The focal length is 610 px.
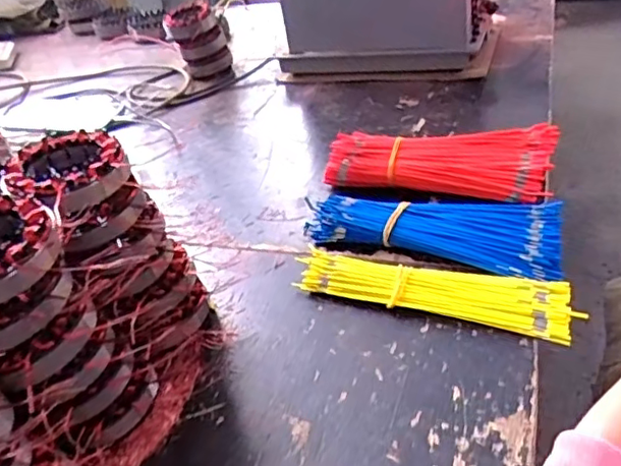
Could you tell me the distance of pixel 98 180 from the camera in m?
0.442

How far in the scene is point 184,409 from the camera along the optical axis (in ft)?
1.639

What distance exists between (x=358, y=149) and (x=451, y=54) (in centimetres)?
32.5

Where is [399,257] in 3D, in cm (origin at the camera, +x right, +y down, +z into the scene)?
(8.7, 2.4, 59.4)

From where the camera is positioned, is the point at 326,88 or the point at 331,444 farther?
the point at 326,88

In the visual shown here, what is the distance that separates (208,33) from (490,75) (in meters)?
0.489

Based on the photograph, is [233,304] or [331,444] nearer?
[331,444]

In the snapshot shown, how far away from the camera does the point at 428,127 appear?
807 mm

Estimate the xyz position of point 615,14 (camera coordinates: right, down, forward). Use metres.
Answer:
(1.266, -0.906, 2.423)

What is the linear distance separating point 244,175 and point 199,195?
0.069 meters

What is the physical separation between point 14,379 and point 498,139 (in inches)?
19.66

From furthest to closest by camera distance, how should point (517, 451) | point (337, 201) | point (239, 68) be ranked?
point (239, 68) > point (337, 201) > point (517, 451)

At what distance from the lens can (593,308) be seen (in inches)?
47.74

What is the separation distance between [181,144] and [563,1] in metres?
2.272

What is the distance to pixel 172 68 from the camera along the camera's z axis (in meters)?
1.140

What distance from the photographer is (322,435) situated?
0.454m

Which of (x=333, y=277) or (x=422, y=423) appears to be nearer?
(x=422, y=423)

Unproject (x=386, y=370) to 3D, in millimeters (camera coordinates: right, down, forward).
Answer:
(60, 108, 487)

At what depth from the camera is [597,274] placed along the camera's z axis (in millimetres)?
1286

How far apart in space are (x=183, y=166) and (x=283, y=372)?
1.330 feet

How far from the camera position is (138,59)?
1.207 metres

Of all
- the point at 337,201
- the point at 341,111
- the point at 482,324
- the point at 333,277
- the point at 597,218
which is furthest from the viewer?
the point at 597,218

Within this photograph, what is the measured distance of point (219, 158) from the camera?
0.831 m
